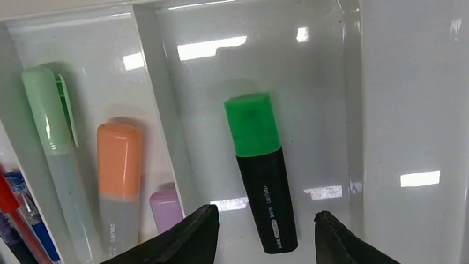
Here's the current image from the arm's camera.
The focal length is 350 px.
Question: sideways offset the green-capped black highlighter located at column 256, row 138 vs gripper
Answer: left by 0.3 in

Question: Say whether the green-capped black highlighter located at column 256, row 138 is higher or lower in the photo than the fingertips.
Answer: higher

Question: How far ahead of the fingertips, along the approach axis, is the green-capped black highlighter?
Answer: 2.2 in

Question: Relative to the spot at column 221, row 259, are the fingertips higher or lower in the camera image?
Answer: higher

